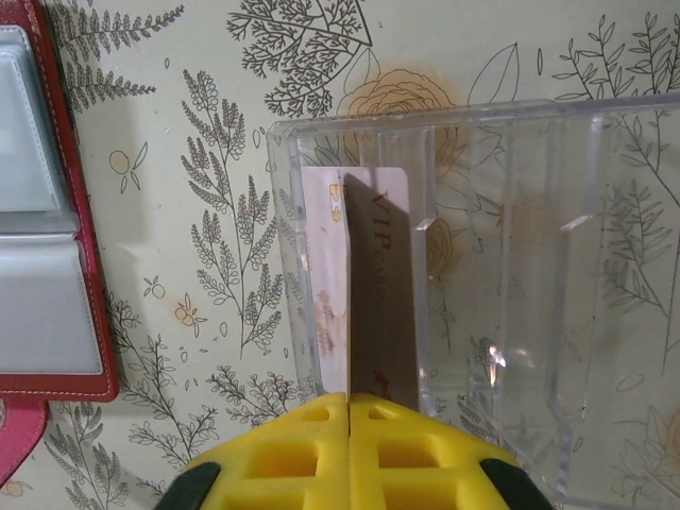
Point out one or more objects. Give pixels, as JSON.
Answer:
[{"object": "clear tray", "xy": [511, 266]}, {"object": "pink card", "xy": [324, 288]}]

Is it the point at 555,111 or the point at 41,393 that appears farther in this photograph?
the point at 41,393

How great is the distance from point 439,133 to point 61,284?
15.7 centimetres

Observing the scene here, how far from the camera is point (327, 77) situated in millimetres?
138

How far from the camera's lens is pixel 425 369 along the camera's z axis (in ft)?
0.528

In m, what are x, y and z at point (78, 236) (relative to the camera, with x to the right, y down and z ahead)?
(-0.103, -0.007, 0.160)

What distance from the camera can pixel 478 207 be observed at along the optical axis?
0.479 feet

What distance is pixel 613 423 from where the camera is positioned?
166 millimetres

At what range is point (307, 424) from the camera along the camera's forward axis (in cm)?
7.5

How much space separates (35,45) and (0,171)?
0.150ft

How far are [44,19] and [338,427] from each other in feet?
0.545

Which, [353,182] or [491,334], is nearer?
[353,182]

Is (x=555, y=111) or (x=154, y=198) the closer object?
(x=555, y=111)

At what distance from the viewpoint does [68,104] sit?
15.0cm

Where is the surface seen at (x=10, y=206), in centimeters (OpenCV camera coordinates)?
(-12.3, -1.8, 15.1)

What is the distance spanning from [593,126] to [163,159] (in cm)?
15.0

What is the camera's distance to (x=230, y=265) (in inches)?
6.39

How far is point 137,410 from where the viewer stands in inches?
7.42
